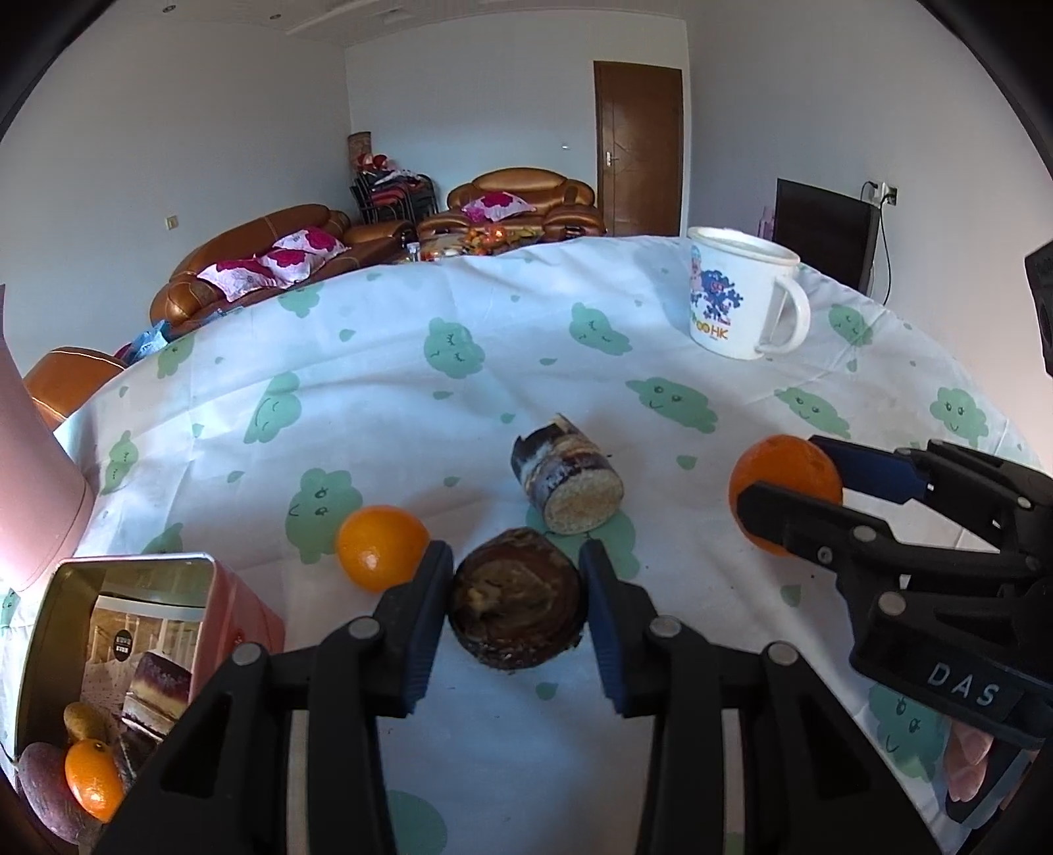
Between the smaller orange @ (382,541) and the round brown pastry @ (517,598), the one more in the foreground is the round brown pastry.
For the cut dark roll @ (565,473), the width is 3.6 cm.
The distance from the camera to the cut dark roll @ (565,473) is 15.6 cm.
